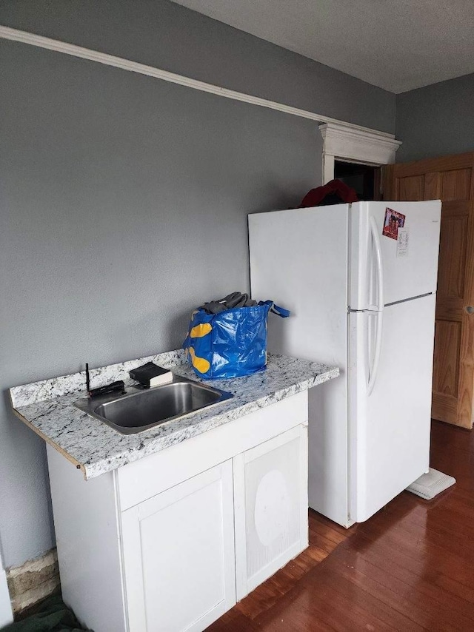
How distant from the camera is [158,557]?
1.43 m

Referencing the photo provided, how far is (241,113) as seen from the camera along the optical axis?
2.35m

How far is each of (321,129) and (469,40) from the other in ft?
3.04

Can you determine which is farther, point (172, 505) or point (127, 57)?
point (127, 57)

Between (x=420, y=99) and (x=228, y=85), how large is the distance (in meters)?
1.82

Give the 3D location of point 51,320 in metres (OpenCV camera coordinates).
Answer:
(-0.74, 0.02, 1.76)

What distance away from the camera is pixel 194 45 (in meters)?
2.12

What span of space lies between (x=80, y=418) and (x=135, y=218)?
0.92 metres

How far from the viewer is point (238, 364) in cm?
191

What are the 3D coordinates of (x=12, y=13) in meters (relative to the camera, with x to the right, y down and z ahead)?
(-0.80, -1.08, 1.58)

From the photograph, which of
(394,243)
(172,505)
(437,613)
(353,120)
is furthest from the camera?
(353,120)

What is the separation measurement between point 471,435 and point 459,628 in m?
1.78

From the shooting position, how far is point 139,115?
1949 mm

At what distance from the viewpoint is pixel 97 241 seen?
6.13 feet

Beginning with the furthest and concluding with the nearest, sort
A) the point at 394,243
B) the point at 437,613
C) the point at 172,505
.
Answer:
1. the point at 394,243
2. the point at 437,613
3. the point at 172,505

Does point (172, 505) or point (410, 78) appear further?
point (410, 78)

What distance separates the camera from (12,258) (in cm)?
165

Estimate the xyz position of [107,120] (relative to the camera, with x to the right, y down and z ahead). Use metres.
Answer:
(-0.54, -0.82, 1.85)

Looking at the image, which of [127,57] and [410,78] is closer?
[127,57]

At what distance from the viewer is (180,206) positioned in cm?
214

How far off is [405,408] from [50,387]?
68.2 inches

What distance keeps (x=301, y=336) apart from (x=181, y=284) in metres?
0.66

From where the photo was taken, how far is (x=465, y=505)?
236 cm
